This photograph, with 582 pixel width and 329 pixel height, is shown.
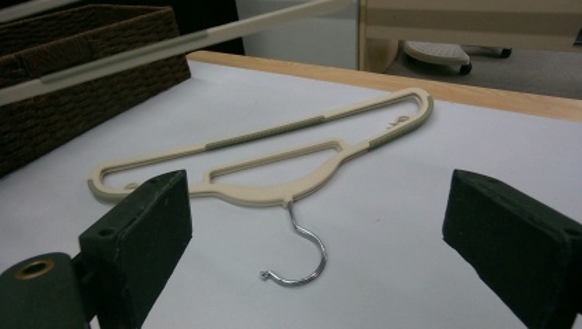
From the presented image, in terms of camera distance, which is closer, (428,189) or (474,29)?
(428,189)

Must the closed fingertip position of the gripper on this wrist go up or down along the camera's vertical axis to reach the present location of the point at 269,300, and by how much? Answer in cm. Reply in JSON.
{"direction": "down", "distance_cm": 9.0}

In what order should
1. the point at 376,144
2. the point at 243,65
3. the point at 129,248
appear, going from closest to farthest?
1. the point at 129,248
2. the point at 376,144
3. the point at 243,65

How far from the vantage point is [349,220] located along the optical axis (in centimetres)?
25.5

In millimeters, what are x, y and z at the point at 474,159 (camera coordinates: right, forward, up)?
(180, 291, 4)

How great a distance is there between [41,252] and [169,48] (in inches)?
8.56

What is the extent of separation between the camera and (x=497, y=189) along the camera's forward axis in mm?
80

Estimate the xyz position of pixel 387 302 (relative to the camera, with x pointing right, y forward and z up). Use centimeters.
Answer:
(6.5, 19.8, -9.2)

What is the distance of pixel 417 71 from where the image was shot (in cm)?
177.0

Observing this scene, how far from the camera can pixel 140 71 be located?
0.470 metres

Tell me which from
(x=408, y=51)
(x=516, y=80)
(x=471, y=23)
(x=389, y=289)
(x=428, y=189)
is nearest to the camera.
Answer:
(x=389, y=289)

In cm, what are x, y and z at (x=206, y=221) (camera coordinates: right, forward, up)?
(-7.7, 27.4, -5.3)

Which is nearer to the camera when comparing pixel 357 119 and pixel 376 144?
pixel 376 144

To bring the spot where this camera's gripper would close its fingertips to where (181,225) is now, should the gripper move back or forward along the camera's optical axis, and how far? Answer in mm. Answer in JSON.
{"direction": "back", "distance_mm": 24}

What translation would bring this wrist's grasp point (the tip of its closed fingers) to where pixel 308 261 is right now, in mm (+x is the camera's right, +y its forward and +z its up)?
(5, 117, -68)

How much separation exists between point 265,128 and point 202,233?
16.8cm

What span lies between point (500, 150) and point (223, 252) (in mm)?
283

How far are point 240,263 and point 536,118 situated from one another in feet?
1.143

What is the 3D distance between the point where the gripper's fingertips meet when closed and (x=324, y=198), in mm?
169

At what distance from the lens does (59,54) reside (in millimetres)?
380

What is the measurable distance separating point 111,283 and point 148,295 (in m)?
0.013

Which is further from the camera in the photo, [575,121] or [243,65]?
[243,65]

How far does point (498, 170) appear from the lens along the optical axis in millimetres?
275

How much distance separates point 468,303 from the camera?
0.190 m

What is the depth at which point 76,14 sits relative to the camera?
0.585 metres

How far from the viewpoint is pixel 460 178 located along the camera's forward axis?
0.088m

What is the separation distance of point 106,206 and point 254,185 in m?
0.155
